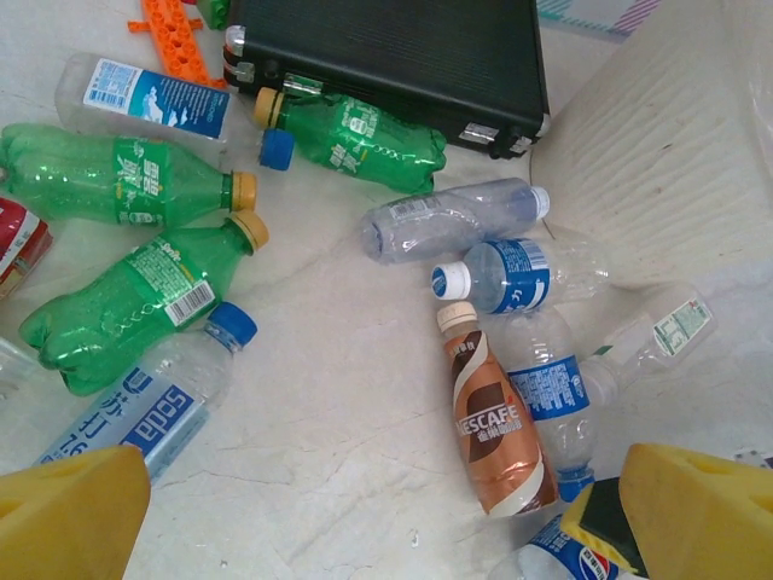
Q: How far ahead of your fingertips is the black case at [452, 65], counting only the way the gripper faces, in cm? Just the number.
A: 40.1
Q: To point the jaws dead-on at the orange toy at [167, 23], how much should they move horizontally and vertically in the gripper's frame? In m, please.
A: left by 0.177 / up by 0.102
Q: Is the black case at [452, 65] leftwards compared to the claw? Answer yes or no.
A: No
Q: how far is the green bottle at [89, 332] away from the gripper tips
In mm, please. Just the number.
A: 251
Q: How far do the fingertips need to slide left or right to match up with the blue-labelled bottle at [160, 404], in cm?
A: left by 12.7
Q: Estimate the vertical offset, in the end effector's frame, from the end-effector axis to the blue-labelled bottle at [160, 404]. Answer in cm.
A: down by 10.6
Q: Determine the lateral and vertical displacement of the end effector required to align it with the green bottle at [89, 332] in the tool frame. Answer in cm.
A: left by 17.1 / down by 7.1
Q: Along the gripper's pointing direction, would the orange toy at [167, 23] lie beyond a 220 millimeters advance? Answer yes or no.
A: Yes
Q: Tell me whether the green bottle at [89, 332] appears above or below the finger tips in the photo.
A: Above
